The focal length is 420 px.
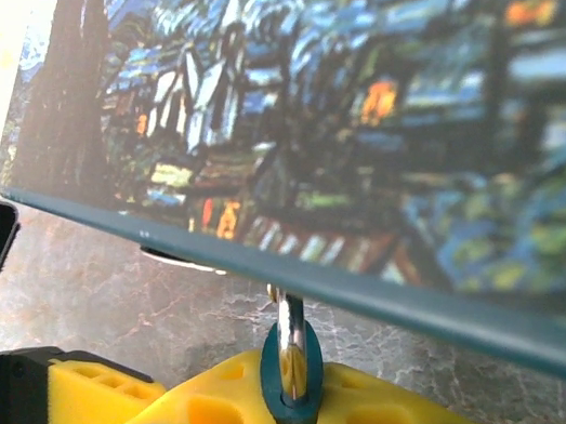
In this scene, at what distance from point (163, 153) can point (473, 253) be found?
0.161ft

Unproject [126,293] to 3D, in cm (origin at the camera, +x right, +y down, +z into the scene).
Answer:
(-8.3, 4.4, 22.7)

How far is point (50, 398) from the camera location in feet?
0.518

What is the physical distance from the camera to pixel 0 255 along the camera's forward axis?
165 millimetres

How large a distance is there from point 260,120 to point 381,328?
76mm

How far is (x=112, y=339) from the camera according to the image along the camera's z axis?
23.0cm

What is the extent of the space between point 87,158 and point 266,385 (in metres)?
0.055

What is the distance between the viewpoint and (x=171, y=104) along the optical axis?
68mm

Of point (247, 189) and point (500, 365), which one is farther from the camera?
point (500, 365)

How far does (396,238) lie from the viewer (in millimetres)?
42

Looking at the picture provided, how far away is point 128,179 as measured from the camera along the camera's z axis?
0.073 meters

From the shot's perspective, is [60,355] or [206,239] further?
[60,355]

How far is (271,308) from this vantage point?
144mm

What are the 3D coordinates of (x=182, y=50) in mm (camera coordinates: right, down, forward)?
(-16, -26, 68)

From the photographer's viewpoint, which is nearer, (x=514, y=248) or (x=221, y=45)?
(x=514, y=248)

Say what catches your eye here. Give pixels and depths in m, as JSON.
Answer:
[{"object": "padlock", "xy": [290, 375], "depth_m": 0.069}]

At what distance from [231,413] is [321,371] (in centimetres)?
1.7

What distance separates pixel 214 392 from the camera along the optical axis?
7.5 centimetres
